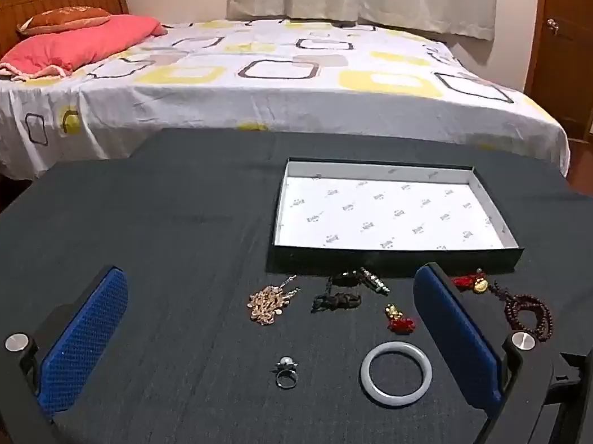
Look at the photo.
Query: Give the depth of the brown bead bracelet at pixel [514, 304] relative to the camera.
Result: It's about 311 mm away.
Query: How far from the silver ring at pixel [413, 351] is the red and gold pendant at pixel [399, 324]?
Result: Best guess: 36 mm.
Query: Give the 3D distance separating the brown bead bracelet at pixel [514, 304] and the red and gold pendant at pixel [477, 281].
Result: Looks like 58 mm.
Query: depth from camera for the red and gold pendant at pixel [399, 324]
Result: I'd say 313 mm.
